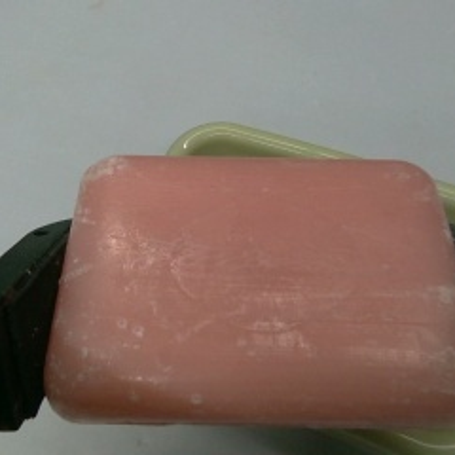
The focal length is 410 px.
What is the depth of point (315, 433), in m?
0.135
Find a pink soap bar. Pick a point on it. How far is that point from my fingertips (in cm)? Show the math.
Where the fingertips would meet: pixel (249, 251), depth ≈ 11.2 cm
Pink soap bar: pixel (264, 306), depth ≈ 6.8 cm
Forward = object depth - fingertip depth = 6.8 - 11.2 = -4.4 cm
Right of the fingertips ≈ -0.1 cm
Down from the fingertips ≈ 0.7 cm
Total distance = sqrt(forward^2 + right^2 + down^2) = sqrt((-4.4)^2 + (-0.1)^2 + 0.7^2) = 4.5 cm
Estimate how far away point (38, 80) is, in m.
0.221
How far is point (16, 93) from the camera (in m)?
0.218
